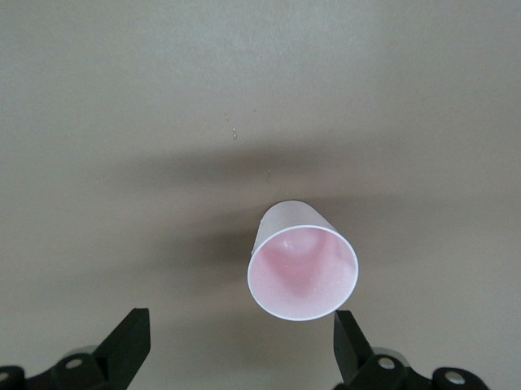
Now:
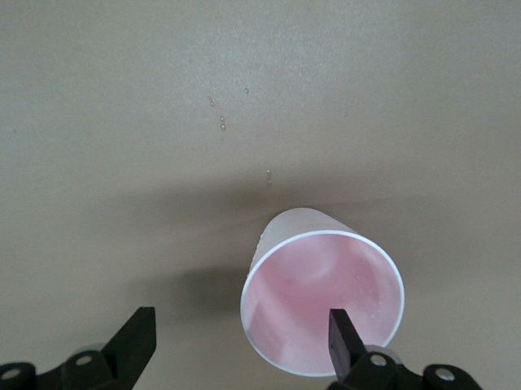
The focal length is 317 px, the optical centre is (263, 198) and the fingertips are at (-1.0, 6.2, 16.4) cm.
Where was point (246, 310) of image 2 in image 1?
[250, 277]
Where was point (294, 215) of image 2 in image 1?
[289, 208]
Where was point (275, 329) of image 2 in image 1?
[270, 289]
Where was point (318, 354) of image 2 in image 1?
[299, 306]
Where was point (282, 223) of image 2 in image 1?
[279, 214]
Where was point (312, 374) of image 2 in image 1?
[293, 318]
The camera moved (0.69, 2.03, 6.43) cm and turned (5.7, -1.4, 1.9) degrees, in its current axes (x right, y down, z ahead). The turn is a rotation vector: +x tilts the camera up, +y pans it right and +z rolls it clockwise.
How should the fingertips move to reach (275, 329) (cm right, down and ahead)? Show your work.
In image 1: (270, 289)
Lens distortion: small
Without the rotation = (270, 289) rotated by (-5.7, 1.4, -1.9) degrees = (282, 324)
Shift in x = 282 − 275 = 7 px, too small to triangulate
Depth ≈ 16.7 cm
Right of the camera = (x − centre x) × depth / focal length = (275 − 263) × 16.7 / 317 = 0.6 cm
Down from the camera = (y − centre y) × depth / focal length = (329 − 198) × 16.7 / 317 = 6.9 cm
From the fingertips = (right, down, depth) − fingertips = (0.6, 6.9, 16.7) − (-1.0, 6.2, 16.4) = (1.6, 0.7, 0.3) cm
Between the fingers? yes
